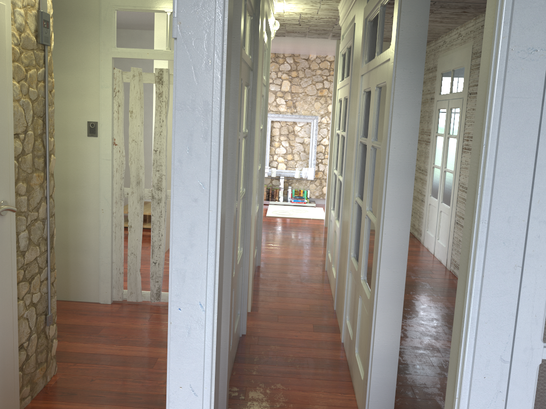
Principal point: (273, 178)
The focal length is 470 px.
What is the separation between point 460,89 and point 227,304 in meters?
4.43

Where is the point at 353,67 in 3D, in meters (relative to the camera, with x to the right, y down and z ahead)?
(0.68, -0.93, 4.00)

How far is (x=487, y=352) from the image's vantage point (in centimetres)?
125

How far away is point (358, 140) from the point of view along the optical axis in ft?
11.5

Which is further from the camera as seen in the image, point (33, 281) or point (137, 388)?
point (137, 388)

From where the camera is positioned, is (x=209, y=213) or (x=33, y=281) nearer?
(x=209, y=213)

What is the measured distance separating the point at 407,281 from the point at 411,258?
1005mm

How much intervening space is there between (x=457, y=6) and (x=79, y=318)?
471 centimetres

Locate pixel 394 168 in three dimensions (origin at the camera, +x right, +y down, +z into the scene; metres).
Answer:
(0.61, -0.05, 2.39)

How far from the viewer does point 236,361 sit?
339 cm

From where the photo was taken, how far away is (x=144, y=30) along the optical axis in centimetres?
745

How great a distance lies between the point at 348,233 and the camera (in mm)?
3662

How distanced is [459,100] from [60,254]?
4701 mm

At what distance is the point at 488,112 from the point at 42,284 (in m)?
2.70

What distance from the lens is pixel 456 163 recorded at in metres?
5.71

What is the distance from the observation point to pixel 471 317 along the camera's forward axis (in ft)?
4.11

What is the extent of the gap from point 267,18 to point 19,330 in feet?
10.8

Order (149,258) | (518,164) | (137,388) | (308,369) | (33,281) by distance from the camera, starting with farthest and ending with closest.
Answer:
1. (149,258)
2. (308,369)
3. (137,388)
4. (33,281)
5. (518,164)

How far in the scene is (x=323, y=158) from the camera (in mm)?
9625

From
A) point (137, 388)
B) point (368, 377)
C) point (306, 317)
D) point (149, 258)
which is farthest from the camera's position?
point (149, 258)

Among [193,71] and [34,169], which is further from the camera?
[34,169]

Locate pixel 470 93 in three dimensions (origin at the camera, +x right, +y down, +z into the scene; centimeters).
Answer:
(225, -96, 538)

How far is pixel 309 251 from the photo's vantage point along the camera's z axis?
20.5ft
